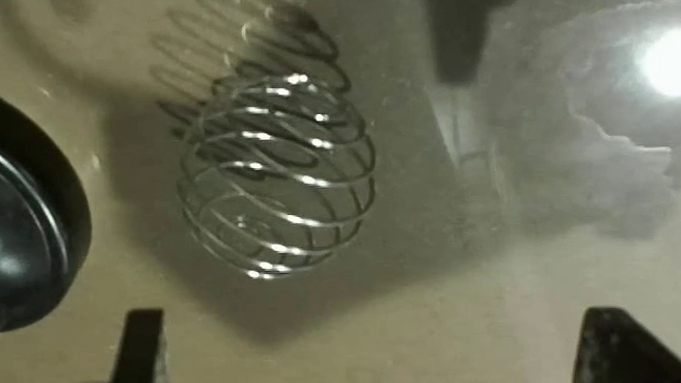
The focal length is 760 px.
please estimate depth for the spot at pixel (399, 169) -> 9.1 inches
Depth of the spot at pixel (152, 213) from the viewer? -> 9.7 inches
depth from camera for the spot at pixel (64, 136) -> 9.2 inches
